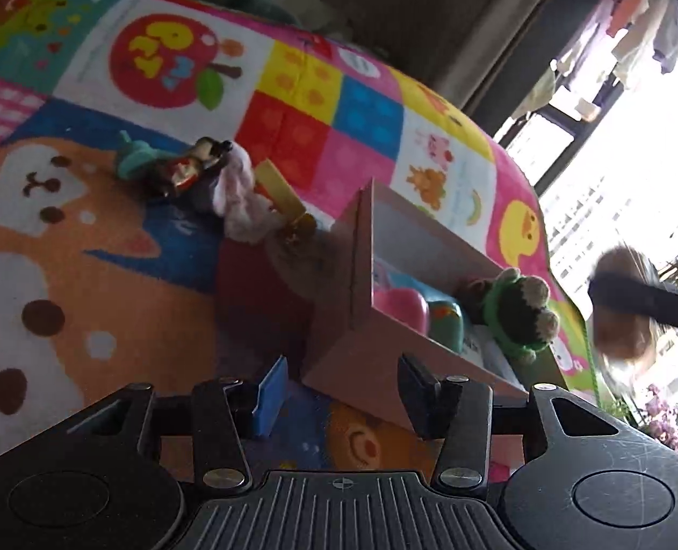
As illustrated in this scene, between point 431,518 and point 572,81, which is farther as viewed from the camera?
point 572,81

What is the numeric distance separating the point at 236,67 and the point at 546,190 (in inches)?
108.36

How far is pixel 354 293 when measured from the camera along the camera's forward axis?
22.0 centimetres

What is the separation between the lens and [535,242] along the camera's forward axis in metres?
0.66

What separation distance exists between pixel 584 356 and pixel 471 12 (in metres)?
0.81

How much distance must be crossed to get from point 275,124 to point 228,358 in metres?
0.29

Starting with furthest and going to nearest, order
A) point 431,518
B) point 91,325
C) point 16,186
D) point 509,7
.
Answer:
1. point 509,7
2. point 16,186
3. point 91,325
4. point 431,518

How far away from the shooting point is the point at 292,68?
422 millimetres

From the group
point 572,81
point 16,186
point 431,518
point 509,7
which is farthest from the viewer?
point 572,81

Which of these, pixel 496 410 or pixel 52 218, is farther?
pixel 52 218

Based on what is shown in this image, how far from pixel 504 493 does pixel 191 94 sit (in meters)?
0.41

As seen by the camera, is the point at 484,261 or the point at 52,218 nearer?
the point at 52,218

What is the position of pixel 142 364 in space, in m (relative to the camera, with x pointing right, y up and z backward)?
(-0.094, -0.043, -0.173)

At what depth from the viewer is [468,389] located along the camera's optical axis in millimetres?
97

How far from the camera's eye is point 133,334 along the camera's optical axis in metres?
0.18

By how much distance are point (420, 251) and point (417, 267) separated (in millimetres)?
18

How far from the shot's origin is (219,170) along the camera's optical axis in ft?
0.90

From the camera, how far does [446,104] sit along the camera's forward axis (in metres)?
0.63

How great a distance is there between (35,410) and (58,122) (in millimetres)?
262

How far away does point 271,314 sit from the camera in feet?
0.83

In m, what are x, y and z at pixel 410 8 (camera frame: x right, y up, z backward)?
(0.232, 0.870, -1.088)

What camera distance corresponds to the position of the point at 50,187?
0.21 metres

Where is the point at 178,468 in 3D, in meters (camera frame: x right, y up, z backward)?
(-0.067, -0.081, -0.145)
